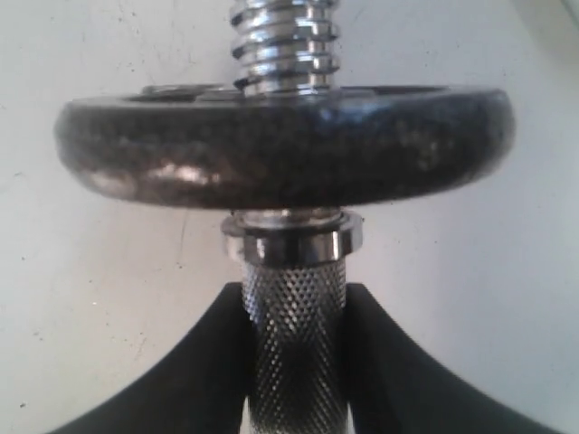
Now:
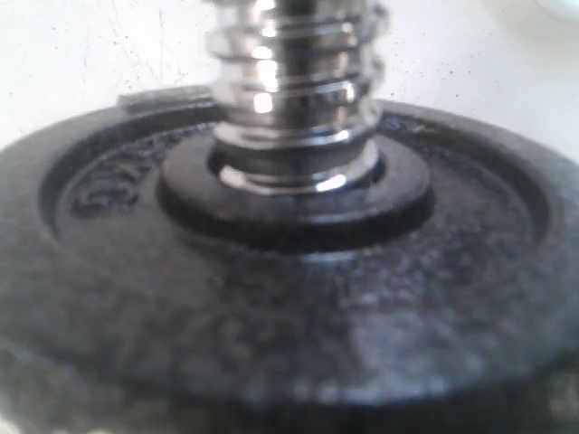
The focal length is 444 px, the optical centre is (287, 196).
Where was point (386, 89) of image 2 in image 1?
hidden
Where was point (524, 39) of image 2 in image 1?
[555, 61]
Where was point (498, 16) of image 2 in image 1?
[531, 34]
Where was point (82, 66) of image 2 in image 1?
[81, 42]
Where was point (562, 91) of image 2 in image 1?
out of view
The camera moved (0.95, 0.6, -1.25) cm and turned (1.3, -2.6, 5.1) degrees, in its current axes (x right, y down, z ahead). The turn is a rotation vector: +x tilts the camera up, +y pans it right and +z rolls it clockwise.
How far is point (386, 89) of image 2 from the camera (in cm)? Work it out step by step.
Same point in image 1: hidden, so can't triangulate
Depth by eye: about 16.6 cm
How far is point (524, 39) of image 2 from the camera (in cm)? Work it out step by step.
Same point in image 1: (555, 61)
Lens distortion: small
Without the rotation = (555, 61) rotated by (-1.3, 2.6, -5.1) degrees = (568, 44)
Parallax in x = 568 - 524 = 44 px
Pixels from centre = 568 - 287 = 281 px
Depth = (focal length * move right - pixels from centre * move ahead) / parallax = (444 * 0.95 - 281 * (-1.25)) / 44 = (421.8 - (-351.25)) / 44 = 773.05 / 44 = 17.6 cm
